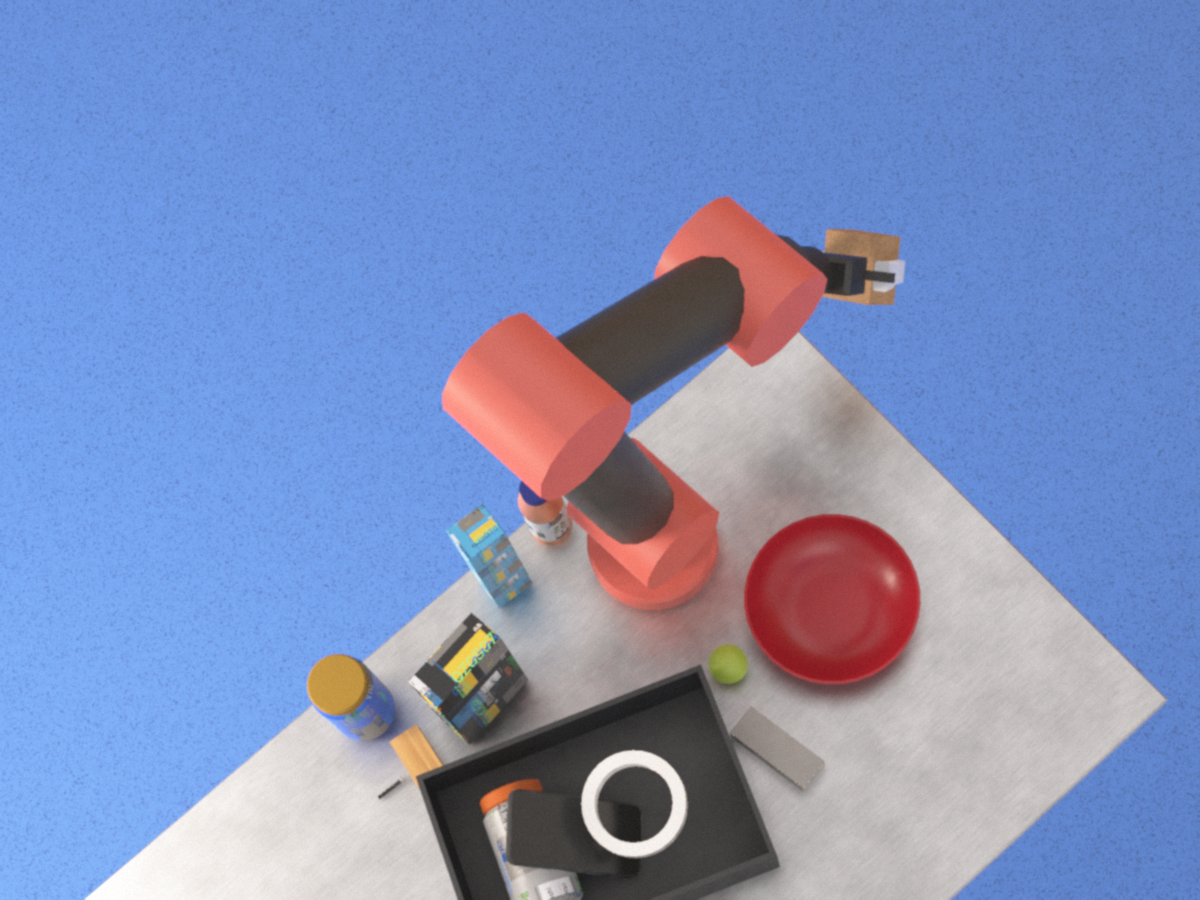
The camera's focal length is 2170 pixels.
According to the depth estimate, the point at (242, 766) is 222 centimeters from the camera.
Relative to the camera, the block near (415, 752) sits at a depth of 218 centimeters.
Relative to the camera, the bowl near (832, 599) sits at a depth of 220 centimeters.
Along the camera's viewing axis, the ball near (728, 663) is 216 centimeters out.
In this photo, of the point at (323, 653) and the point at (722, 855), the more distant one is the point at (323, 653).
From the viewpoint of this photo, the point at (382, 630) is 305 centimeters away.
